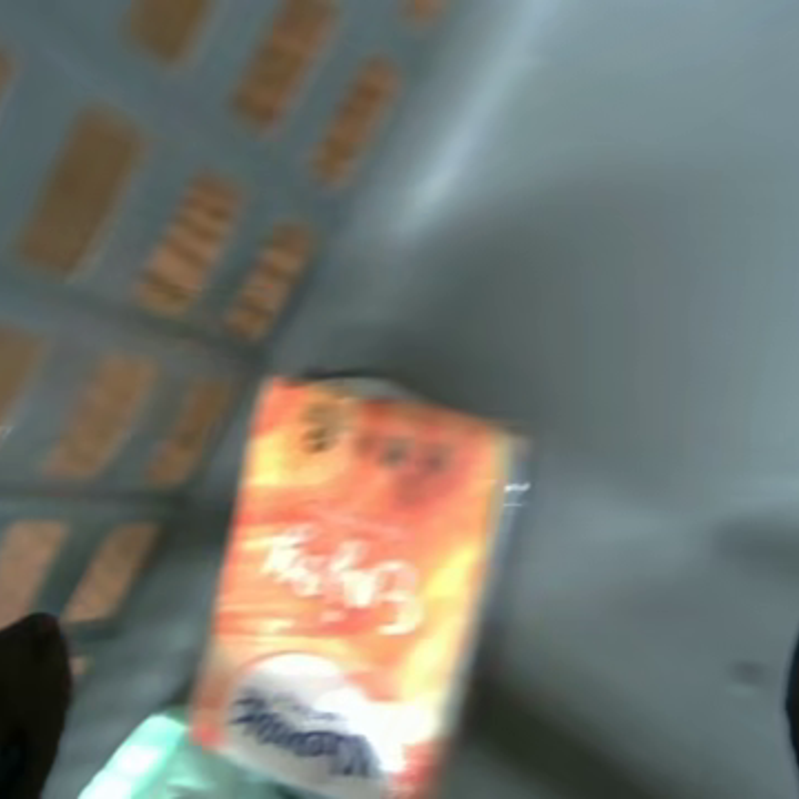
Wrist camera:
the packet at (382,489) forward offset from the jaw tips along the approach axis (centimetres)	4.6
